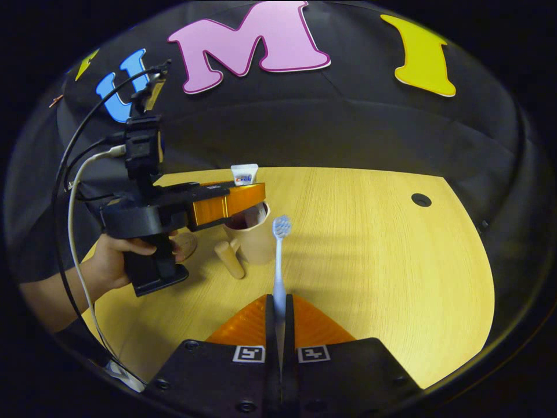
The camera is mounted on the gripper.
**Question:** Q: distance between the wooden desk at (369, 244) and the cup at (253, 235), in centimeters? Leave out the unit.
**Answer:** 21

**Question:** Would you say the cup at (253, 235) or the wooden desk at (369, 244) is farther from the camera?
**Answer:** wooden desk

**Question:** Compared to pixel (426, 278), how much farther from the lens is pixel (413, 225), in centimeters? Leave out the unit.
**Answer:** 10

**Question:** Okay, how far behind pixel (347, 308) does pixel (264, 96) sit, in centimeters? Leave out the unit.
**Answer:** 15

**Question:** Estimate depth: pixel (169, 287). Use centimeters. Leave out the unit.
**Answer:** 29

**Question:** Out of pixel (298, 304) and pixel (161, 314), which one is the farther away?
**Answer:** pixel (161, 314)

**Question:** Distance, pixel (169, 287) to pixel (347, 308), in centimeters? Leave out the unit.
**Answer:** 32

